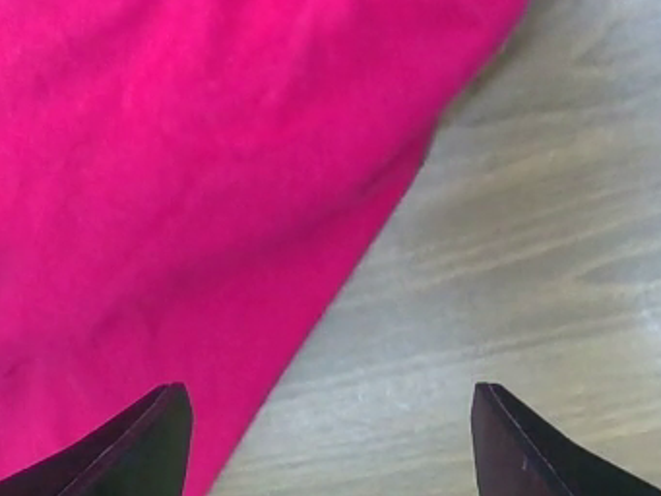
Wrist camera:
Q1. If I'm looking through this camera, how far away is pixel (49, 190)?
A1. roughly 26.9 centimeters

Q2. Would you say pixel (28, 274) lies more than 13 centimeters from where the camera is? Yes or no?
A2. yes

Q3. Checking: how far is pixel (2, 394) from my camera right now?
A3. roughly 30.1 centimeters

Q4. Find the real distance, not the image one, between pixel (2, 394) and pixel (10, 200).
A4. roughly 8.1 centimeters

